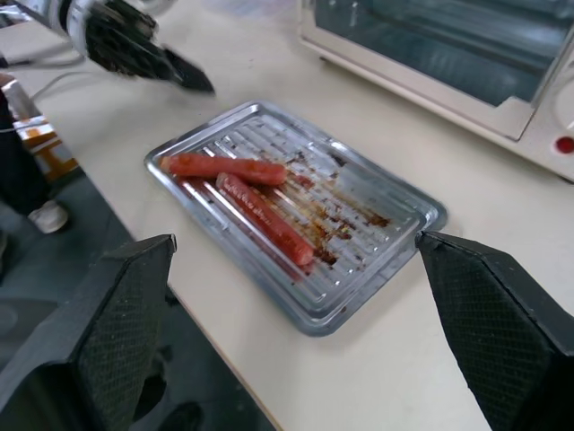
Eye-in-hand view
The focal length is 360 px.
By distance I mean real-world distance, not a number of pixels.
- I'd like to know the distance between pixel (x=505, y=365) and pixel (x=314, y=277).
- 7.7 inches
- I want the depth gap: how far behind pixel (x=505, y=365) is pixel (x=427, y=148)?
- 11.4 inches
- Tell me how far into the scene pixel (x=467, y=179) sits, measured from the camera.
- 12.7 inches
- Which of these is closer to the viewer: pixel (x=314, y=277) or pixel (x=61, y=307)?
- Pixel (x=61, y=307)
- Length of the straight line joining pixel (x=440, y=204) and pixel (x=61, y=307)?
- 11.2 inches
